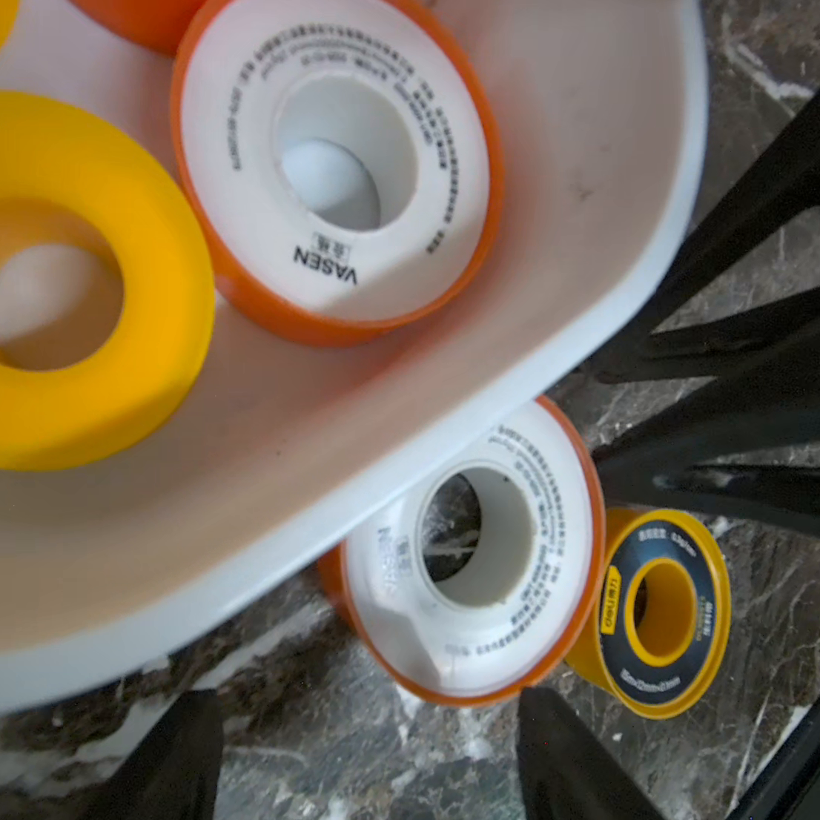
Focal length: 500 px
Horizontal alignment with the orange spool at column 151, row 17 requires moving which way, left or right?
left
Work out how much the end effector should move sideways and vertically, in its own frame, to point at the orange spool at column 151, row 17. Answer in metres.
left by 0.044 metres and up by 0.113 metres
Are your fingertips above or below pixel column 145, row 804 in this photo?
above
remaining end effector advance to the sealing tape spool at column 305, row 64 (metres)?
0.061 metres
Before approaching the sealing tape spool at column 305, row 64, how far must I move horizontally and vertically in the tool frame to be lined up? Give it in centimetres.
left by 1.2 centimetres and up by 10.4 centimetres
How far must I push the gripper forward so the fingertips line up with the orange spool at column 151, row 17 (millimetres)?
66 millimetres
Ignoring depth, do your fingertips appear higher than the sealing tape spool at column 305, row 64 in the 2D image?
no
